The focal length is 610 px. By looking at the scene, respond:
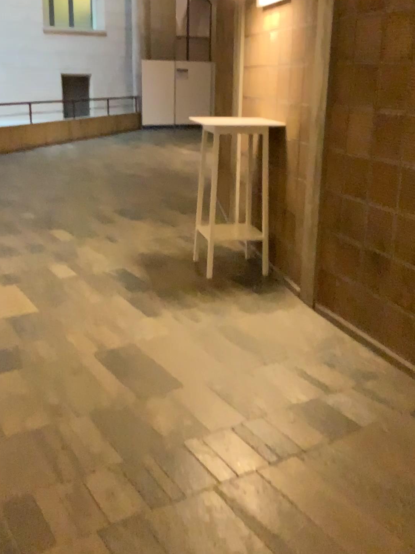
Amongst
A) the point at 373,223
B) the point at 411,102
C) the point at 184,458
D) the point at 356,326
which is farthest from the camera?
the point at 356,326

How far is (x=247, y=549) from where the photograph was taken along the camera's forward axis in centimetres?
205

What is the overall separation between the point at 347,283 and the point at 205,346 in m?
0.95

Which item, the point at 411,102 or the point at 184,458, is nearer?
the point at 184,458

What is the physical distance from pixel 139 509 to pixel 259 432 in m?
0.69

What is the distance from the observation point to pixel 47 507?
7.27 ft

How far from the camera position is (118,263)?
195 inches

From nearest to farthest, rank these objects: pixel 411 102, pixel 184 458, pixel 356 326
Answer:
pixel 184 458, pixel 411 102, pixel 356 326

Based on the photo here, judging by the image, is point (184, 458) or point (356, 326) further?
point (356, 326)

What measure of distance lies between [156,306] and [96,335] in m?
0.58

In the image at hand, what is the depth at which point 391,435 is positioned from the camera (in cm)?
270

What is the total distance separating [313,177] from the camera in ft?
12.9

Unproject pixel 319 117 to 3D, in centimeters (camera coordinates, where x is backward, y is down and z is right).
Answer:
(-379, -99, 70)

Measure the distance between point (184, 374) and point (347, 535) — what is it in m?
1.28

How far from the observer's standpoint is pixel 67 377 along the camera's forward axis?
3.13 metres

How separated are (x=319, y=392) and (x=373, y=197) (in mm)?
1117

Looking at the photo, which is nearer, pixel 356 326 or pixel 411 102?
pixel 411 102

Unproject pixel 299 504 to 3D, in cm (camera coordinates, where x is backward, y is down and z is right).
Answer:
(-227, 82, 33)

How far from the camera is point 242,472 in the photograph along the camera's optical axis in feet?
7.99

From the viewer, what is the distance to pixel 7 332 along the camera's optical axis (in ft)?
12.0

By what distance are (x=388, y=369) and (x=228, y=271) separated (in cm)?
177

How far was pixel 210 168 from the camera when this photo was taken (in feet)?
15.1

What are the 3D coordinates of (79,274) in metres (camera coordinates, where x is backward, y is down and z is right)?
(-4.67, -0.02, -0.98)
